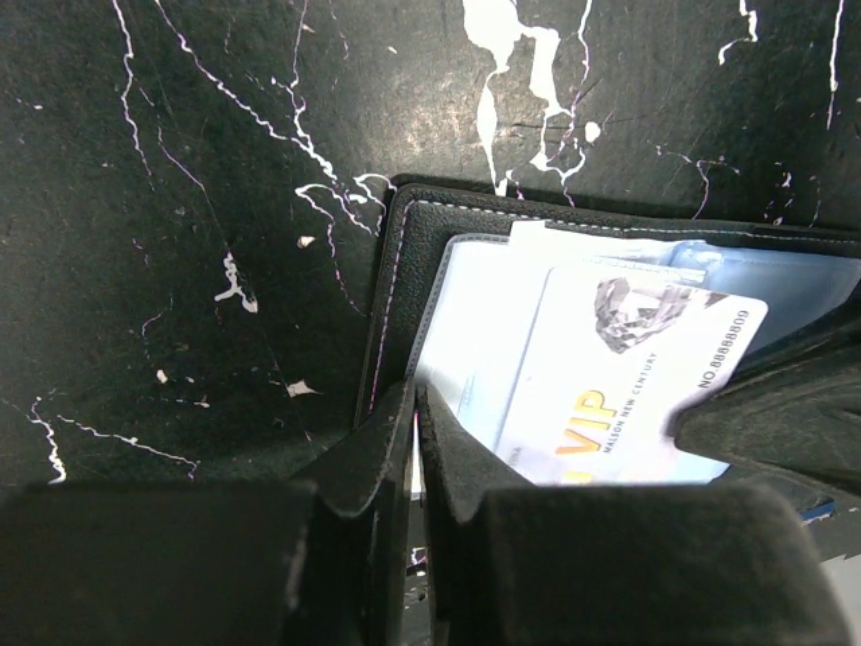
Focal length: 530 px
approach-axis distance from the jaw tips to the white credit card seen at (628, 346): 0.007 meters
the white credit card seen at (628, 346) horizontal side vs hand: right
